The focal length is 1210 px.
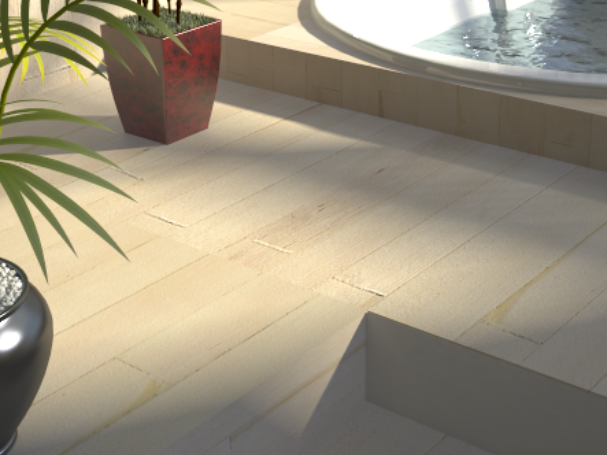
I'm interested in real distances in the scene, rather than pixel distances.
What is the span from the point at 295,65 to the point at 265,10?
16.2 inches

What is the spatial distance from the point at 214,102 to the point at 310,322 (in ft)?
3.77

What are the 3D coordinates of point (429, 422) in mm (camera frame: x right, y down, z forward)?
(208, 321, 2067)

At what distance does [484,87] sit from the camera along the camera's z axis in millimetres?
2754

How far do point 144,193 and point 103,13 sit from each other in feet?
3.53

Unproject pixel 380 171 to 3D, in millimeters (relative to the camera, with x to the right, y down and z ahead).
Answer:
(166, -121, 2629)

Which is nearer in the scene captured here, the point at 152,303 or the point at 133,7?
the point at 133,7

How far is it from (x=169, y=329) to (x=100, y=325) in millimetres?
116

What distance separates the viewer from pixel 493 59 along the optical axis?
10.8 feet

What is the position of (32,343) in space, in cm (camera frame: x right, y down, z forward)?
(-36, 15, 162)

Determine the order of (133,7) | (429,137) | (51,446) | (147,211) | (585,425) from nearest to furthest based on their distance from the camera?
1. (133,7)
2. (51,446)
3. (585,425)
4. (147,211)
5. (429,137)

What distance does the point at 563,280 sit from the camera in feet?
7.12

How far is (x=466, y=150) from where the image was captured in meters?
2.74

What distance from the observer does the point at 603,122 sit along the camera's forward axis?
258 centimetres

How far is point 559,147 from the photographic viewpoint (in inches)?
105

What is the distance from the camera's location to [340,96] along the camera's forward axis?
9.83ft

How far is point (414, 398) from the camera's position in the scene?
2.07 meters

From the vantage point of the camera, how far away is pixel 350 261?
7.36ft

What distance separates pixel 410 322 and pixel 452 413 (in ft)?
0.52

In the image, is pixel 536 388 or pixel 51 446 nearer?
pixel 51 446

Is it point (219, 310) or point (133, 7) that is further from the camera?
point (219, 310)

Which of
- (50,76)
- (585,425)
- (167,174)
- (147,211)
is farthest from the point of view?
(50,76)

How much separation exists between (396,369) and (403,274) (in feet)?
0.64
